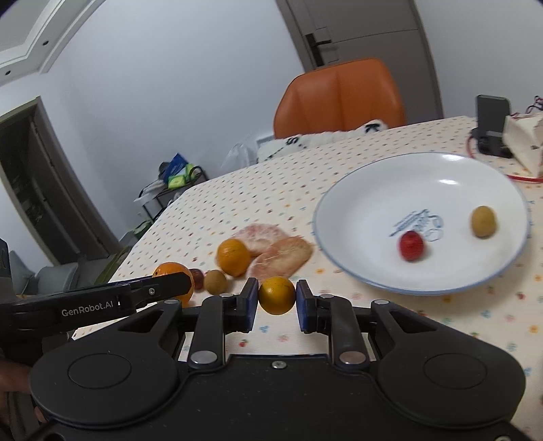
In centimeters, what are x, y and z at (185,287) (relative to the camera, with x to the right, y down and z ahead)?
(-6.2, 4.2, 15.6)

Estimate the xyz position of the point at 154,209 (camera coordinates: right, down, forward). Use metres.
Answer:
(-1.134, -0.132, 2.117)

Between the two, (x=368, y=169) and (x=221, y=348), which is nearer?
(x=221, y=348)

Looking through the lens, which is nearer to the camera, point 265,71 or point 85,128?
point 265,71

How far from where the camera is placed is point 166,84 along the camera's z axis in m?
1.569

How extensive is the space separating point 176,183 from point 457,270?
1907 millimetres

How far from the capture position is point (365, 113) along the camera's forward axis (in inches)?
27.21

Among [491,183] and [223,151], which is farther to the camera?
[223,151]

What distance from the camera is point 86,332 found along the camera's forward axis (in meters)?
0.271

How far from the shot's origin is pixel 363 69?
0.641 m

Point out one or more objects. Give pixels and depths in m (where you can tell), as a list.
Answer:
- medium orange (233,257): 0.252 m
- small orange fruit (277,295): 0.123 m
- dark red fruit (197,275)
- plate (344,265): 0.178 m
- brown round fruit (214,282): 0.244 m
- yellow-brown fruit (483,221): 0.163 m

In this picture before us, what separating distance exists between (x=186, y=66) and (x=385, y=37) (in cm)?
137.7

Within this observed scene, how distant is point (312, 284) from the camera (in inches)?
8.68

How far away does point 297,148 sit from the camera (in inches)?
30.14

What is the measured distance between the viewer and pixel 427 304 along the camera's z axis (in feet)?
0.516

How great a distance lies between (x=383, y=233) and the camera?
23.0 cm

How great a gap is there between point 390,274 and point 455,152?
0.263 metres

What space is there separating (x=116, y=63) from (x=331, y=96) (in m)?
1.898
